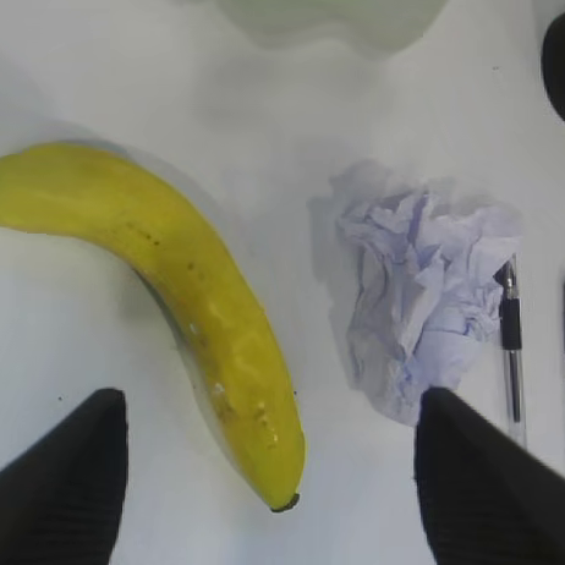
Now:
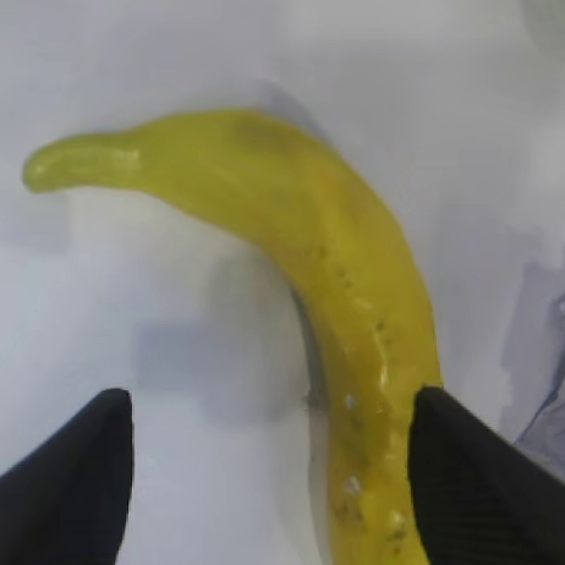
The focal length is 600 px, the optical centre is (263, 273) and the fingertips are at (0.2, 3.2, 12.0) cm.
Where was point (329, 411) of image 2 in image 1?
[188, 344]
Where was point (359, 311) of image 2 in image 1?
[171, 260]
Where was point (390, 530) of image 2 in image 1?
[254, 410]
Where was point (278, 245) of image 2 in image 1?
[94, 230]
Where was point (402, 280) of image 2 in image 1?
[196, 230]
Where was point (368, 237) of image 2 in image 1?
[159, 207]
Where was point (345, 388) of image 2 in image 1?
[187, 320]
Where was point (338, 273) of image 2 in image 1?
[145, 237]
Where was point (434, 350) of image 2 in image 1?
[237, 272]
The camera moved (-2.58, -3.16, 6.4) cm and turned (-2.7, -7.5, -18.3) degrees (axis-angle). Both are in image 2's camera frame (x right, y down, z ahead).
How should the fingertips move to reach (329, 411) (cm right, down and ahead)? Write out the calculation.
Match in image 1: (188, 344)
Lens distortion: small
With the camera's turn undone = (188, 344) rotated by (2.7, 7.5, 18.3) degrees = (252, 301)
Disparity in y = 301 - 411 = -110 px
Pixels from centre = 301 - 273 = 28 px
Depth = (focal length * move down - pixels from centre * move ahead) / disparity = (600 * (-3.16) - 28 * 6.4) / (-110) = (-1896 - 179.2) / (-110) = -2075.2 / (-110) = 18.9 cm
Right of the camera = (x - centre x) * depth / focal length = (329 - 263) * 18.9 / 600 = 2.1 cm
Down from the camera = (y - centre y) * depth / focal length = (411 - 273) * 18.9 / 600 = 4.3 cm
From the fingertips = (right, down, depth) - fingertips = (2.1, 4.3, 18.9) - (0.2, 3.2, 12.0) = (1.9, 1.1, 6.9) cm
Between the fingers? no
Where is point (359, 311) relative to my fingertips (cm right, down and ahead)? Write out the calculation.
Match in image 1: (171, 260)
Lens distortion: small
With the camera's turn undone = (171, 260) rotated by (2.7, 7.5, 18.3) degrees = (262, 217)
Disparity in x = 262 - 359 = -97 px
Pixels from centre = 262 - 263 = -1 px
Depth = (focal length * move right - pixels from centre * move ahead) / disparity = (600 * (-2.58) - (-1) * 6.4) / (-97) = (-1548 - (-6.4)) / (-97) = -1541.6 / (-97) = 15.9 cm
Right of the camera = (x - centre x) * depth / focal length = (359 - 263) * 15.9 / 600 = 2.5 cm
Down from the camera = (y - centre y) * depth / focal length = (311 - 273) * 15.9 / 600 = 1.0 cm
From the fingertips = (right, down, depth) - fingertips = (2.5, 1.0, 15.9) - (0.2, 3.2, 12.0) = (2.3, -2.2, 3.9) cm
Between the fingers? no
